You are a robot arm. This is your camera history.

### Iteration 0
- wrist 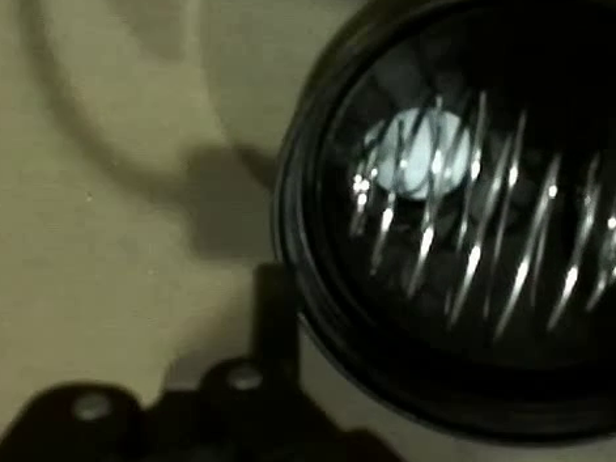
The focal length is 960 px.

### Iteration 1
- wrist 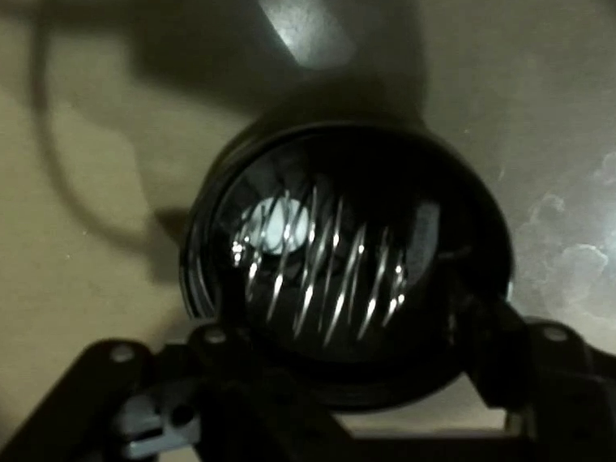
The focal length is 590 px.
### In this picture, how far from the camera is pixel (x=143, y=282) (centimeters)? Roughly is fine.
24 cm

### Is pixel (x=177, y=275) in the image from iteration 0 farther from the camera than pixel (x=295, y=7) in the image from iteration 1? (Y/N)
Y

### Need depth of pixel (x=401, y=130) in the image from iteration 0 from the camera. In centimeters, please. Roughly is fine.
20 cm

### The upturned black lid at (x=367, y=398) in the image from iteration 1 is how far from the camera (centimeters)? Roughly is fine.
19 cm

